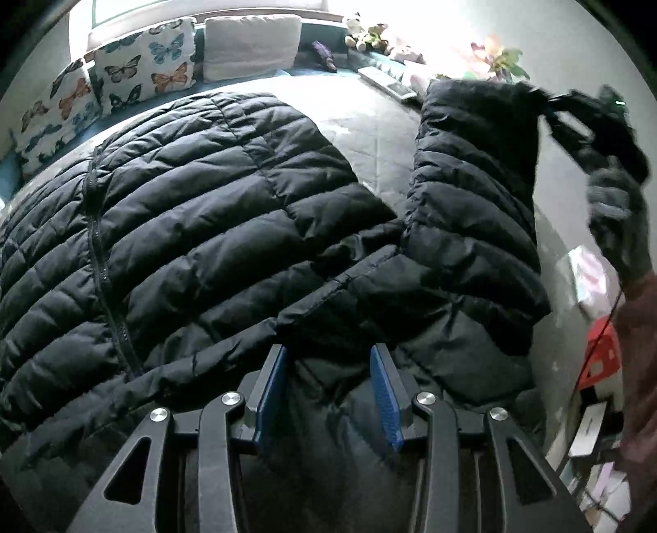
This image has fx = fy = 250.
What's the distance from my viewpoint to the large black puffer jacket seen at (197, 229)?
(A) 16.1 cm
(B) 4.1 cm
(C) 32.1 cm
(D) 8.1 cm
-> (A)
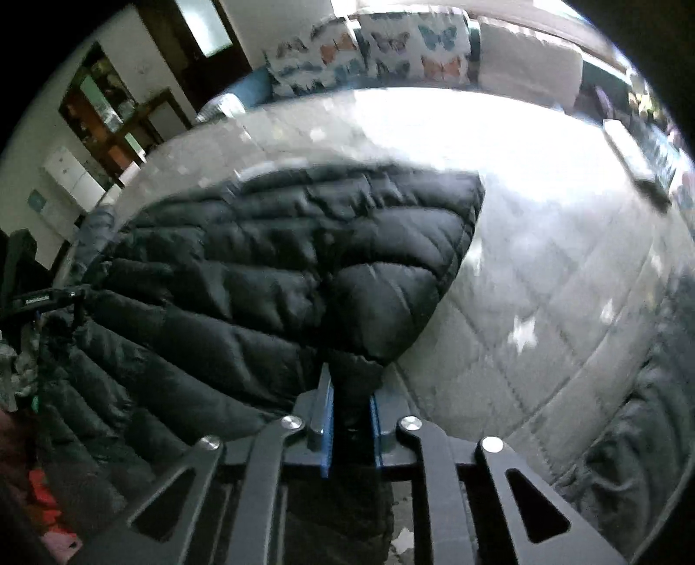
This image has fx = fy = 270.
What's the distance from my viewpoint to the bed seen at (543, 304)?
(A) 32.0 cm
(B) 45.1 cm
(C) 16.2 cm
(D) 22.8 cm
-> (C)
